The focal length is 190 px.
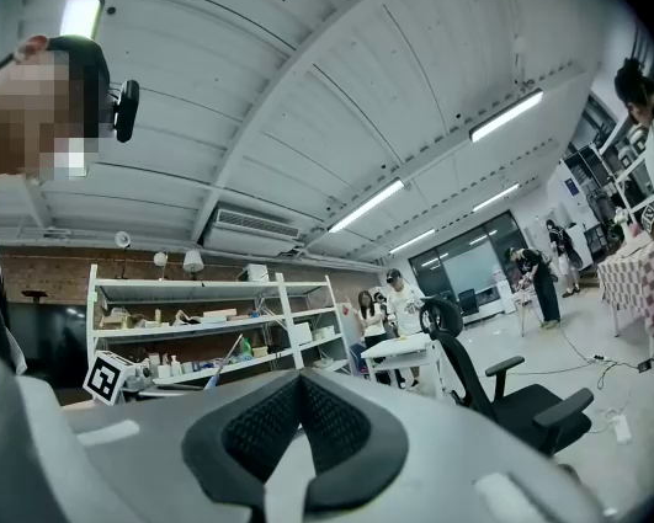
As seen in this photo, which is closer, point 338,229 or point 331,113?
point 331,113

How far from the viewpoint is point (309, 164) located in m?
1.997

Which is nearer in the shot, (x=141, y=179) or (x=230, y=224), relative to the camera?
(x=141, y=179)

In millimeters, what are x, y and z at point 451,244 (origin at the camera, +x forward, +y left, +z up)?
(4928, -3559, 536)

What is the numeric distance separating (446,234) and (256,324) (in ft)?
17.600

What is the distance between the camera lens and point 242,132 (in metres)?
1.245

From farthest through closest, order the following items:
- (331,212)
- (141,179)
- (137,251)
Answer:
1. (331,212)
2. (137,251)
3. (141,179)

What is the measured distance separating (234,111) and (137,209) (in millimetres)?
1590

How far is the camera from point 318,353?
9.842 ft

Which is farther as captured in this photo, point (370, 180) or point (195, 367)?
point (370, 180)

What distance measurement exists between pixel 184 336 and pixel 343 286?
3.492m

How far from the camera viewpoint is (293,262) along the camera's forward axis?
3.447 metres

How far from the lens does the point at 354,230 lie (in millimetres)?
3853

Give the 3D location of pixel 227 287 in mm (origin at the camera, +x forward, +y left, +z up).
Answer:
(1780, 1053, -265)

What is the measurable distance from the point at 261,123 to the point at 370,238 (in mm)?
3599

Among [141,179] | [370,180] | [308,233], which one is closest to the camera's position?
[141,179]

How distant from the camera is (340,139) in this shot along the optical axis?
180.6cm

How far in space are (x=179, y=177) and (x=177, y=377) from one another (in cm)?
179.8

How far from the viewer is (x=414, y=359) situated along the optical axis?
1.754 metres

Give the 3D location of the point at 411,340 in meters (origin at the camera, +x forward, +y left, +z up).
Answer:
(1.871, -0.949, -0.843)

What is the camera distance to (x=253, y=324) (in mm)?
2258

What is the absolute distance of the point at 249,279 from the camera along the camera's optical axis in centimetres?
211.1

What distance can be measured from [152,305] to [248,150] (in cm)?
193.4
